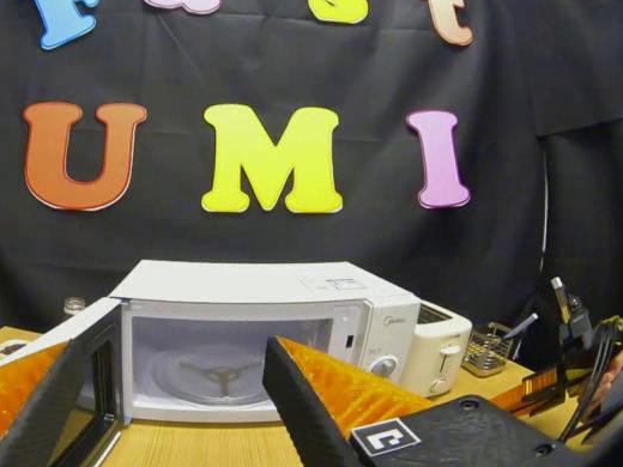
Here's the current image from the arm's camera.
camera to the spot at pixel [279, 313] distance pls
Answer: 44.6 centimetres
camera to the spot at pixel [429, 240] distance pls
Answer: 100.0 centimetres
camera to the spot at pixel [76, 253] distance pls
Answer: 73.9 centimetres
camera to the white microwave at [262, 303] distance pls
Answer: 43.9 centimetres
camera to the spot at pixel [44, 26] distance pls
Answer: 66.4 centimetres
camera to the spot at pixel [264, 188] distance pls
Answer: 89.2 centimetres
